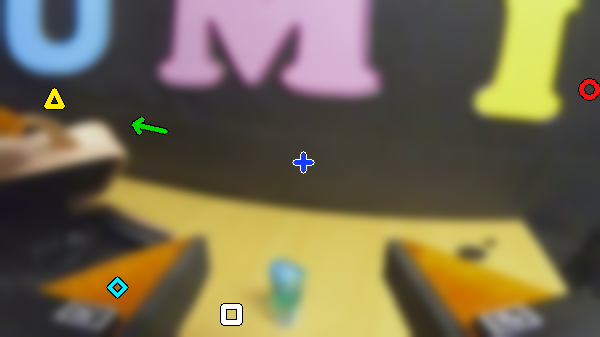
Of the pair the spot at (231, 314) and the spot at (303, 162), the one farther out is the spot at (303, 162).
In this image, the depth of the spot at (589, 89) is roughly fifty-one centimetres.
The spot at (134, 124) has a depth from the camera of sixty-seven centimetres.
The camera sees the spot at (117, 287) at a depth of eleven centimetres.
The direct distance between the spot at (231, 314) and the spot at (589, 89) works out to seventy-one centimetres.
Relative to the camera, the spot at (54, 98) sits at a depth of sixty-six centimetres.
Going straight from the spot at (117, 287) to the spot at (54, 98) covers seventy-five centimetres.
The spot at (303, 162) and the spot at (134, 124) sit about thirty-four centimetres from each other.
